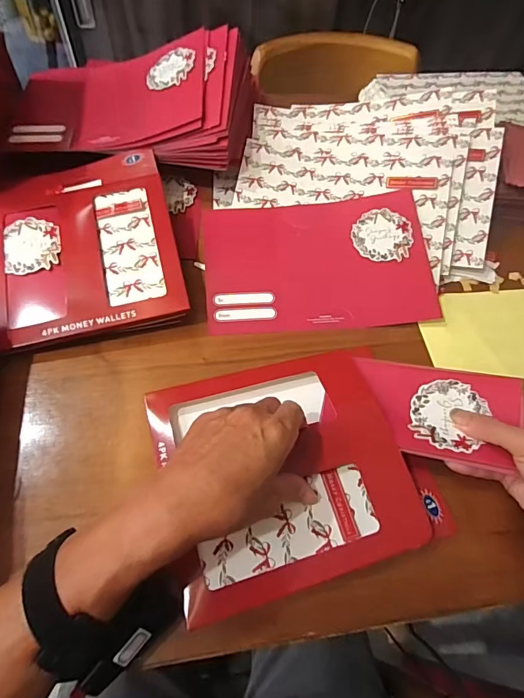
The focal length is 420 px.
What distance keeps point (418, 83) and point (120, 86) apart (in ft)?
1.44

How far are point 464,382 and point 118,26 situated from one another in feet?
3.94

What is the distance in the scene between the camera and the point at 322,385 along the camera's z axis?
0.40 meters

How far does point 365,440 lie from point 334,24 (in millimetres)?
1184

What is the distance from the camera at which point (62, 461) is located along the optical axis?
370 millimetres

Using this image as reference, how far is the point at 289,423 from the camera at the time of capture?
0.32 m

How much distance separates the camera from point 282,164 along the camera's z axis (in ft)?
1.75

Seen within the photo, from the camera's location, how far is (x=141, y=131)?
50.2 cm

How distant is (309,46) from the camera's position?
85.5 cm

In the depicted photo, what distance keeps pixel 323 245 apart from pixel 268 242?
6.4cm

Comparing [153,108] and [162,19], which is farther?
[162,19]

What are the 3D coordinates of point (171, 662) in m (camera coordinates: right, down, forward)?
(-0.066, 0.230, 0.306)

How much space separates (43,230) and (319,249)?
302mm

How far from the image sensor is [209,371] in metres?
0.42

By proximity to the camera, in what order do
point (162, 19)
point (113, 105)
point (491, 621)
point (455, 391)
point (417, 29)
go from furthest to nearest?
1. point (417, 29)
2. point (162, 19)
3. point (491, 621)
4. point (113, 105)
5. point (455, 391)

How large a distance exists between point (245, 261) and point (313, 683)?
515 millimetres

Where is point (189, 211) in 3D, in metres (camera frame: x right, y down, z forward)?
(-0.092, -0.174, 0.529)

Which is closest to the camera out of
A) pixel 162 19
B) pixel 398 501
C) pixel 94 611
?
pixel 94 611

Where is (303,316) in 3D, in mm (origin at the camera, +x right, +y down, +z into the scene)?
(46, -36, 459)

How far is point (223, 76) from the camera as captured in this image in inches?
19.58

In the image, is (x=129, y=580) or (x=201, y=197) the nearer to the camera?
(x=129, y=580)

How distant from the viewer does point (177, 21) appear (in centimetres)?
105.2

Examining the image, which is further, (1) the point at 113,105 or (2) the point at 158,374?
(1) the point at 113,105
